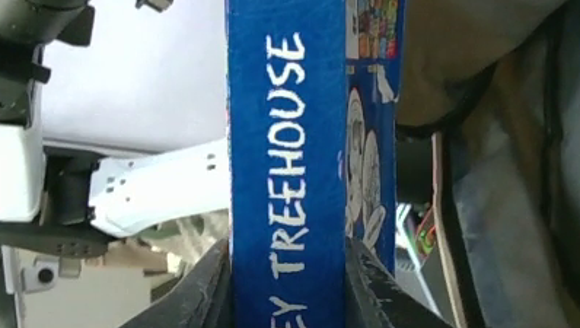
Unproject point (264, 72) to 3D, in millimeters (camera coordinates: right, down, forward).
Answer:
(-5, -17, 115)

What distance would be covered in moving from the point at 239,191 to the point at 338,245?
0.022m

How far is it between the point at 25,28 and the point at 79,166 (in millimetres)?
274

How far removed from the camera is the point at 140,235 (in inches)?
24.21

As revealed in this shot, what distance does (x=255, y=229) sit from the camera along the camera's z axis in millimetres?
120

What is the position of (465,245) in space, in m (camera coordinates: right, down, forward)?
(0.144, 0.067, 0.518)

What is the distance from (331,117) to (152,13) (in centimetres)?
68.4

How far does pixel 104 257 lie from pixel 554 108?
0.430 metres

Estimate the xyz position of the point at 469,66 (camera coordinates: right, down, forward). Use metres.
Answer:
(0.119, -0.064, 0.416)

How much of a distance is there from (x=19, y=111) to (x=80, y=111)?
1.438 ft

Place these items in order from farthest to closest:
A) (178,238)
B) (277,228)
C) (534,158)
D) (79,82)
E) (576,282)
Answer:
(79,82) → (178,238) → (534,158) → (576,282) → (277,228)

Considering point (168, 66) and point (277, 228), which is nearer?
point (277, 228)

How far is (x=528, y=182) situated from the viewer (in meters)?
0.458

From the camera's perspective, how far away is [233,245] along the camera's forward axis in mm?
121

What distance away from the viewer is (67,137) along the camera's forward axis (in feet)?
2.747

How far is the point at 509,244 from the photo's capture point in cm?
46.7

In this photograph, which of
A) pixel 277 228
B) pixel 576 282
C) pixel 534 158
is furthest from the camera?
pixel 534 158

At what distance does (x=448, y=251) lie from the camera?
20.82 inches

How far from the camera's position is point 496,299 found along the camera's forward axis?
1.556 ft

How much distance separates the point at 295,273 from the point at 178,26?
69.3 centimetres

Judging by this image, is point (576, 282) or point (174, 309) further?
point (576, 282)

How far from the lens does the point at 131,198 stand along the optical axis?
558 millimetres
